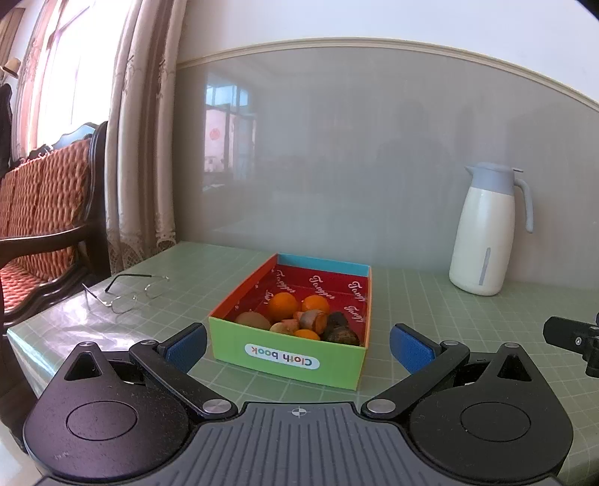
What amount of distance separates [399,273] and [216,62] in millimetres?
742

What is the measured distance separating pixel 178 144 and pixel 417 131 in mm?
647

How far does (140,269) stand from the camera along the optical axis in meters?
0.535

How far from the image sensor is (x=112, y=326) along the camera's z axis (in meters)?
0.329

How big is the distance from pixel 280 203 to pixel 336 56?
0.405 metres

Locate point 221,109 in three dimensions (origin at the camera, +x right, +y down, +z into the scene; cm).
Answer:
(-21.3, -40.2, 65.9)

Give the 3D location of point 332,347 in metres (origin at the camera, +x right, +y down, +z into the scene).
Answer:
(0.030, 0.083, 0.253)

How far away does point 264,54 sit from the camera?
58.6 cm

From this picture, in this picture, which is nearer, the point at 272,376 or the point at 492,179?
the point at 272,376

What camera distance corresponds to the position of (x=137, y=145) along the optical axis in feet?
2.039

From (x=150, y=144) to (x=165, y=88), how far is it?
16.6cm

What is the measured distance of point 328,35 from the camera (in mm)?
536

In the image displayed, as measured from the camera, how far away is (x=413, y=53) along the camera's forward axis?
49.2cm

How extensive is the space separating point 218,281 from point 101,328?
0.786ft

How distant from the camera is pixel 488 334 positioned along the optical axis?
0.361 m

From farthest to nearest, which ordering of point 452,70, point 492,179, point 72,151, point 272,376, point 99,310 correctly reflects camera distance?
point 72,151 → point 452,70 → point 492,179 → point 99,310 → point 272,376

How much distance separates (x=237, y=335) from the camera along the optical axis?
277mm

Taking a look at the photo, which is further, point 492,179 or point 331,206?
point 331,206

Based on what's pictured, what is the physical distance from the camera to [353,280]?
18.83 inches

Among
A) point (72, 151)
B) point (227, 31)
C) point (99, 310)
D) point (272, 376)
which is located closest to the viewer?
point (272, 376)

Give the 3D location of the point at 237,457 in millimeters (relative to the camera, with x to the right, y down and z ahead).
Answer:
(-12, 39, 44)

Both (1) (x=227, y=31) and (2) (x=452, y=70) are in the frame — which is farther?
(1) (x=227, y=31)

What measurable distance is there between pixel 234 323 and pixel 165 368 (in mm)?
201
